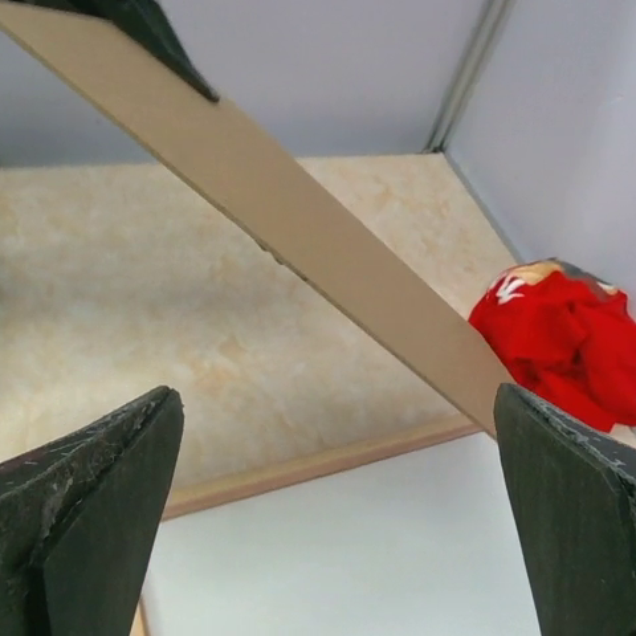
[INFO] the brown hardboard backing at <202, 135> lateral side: Left
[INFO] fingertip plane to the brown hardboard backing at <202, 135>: 213 mm
